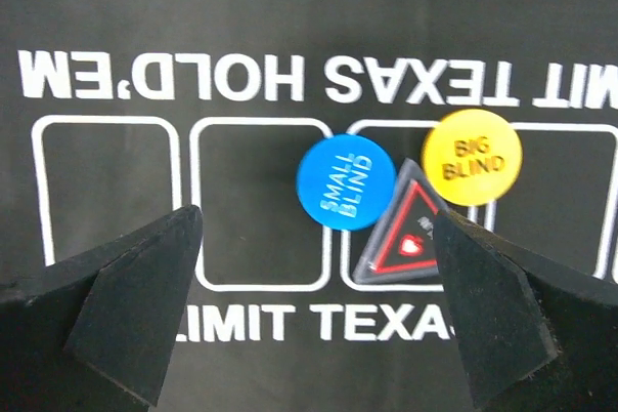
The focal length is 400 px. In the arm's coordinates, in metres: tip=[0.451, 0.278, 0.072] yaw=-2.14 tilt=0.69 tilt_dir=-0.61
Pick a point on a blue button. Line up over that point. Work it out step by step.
Blue button: at (346, 173)
Where the gripper would land: (314, 182)
Error right in the image ≈ 0.016 m
Error up in the image ≈ 0.004 m
Image right, in the arm's axes = (cos(yaw), sin(yaw)) = (cos(-2.14), sin(-2.14)) = (-0.539, -0.842)
Image up, in the arm's axes = (-sin(yaw), cos(yaw)) = (0.842, -0.539)
Move = error right × image right + error up × image up = 0.016 × (-0.539, -0.842) + 0.004 × (0.842, -0.539) = (-0.005, -0.016) m
Goal = tip + move = (0.451, 0.278) + (-0.005, -0.016) = (0.446, 0.262) m
Length of the move = √((-0.005)² + (-0.016)²) = 0.017 m
Already lined up (within 0.02 m)? 0.017 < 0.02, so yes
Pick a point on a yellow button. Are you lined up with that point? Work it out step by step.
Yellow button: at (472, 151)
Where the gripper would land: (314, 182)
Error right in the image ≈ 0.081 m
Error up in the image ≈ 0.015 m
Image right, in the arm's axes = (cos(yaw), sin(yaw)) = (cos(-2.14), sin(-2.14)) = (-0.539, -0.842)
Image up, in the arm's axes = (-sin(yaw), cos(yaw)) = (0.842, -0.539)
Move = error right × image right + error up × image up = 0.081 × (-0.539, -0.842) + 0.015 × (0.842, -0.539) = (-0.031, -0.076) m
Goal = tip + move = (0.451, 0.278) + (-0.031, -0.076) = (0.420, 0.202) m
Length of the move = √((-0.031)² + (-0.076)²) = 0.082 m
Lined up (within 0.02 m)? 0.082 ≥ 0.02, so no
